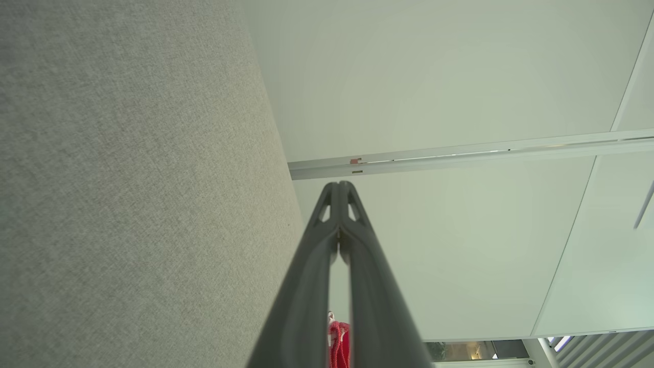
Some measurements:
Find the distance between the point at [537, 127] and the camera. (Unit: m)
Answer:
0.655 m.
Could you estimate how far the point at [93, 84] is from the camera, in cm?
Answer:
14.1 cm.
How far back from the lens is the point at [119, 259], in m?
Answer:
0.151 m.
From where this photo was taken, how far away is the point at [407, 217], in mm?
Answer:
856 mm.
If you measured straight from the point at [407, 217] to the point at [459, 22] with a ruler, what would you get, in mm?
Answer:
579 mm.
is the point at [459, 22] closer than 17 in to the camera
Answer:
No.
